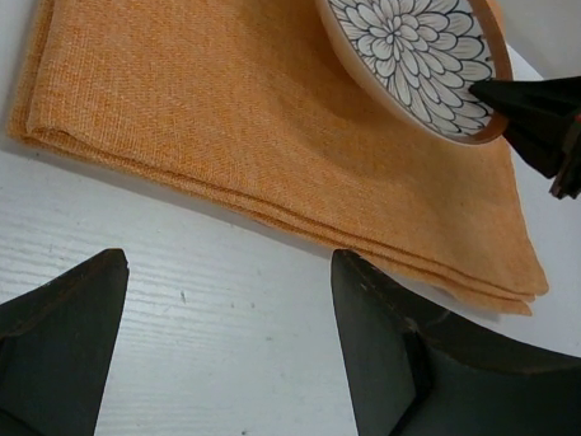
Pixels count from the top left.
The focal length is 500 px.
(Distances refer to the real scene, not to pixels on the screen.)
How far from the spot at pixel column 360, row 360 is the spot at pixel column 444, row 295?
about 30.3 cm
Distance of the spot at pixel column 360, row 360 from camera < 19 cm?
yes
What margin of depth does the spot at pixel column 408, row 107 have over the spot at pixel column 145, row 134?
about 13.3 cm
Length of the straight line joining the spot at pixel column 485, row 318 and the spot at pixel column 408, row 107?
about 20.2 cm
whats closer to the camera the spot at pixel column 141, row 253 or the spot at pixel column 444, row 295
the spot at pixel column 141, row 253
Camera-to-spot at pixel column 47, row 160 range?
about 21.0 cm
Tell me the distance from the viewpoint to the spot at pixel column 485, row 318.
about 43.8 cm
